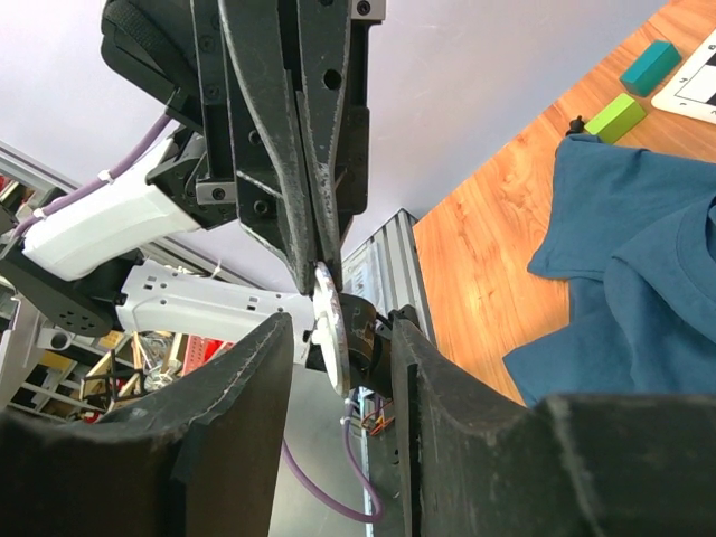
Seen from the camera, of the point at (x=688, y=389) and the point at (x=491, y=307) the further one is the point at (x=491, y=307).
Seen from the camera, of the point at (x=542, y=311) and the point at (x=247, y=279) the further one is the point at (x=247, y=279).
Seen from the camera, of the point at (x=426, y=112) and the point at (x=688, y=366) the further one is the point at (x=426, y=112).
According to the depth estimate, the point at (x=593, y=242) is 18 in from the camera.
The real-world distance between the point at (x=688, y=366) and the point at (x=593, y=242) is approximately 7 in.
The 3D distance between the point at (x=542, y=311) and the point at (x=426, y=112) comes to 14 in.
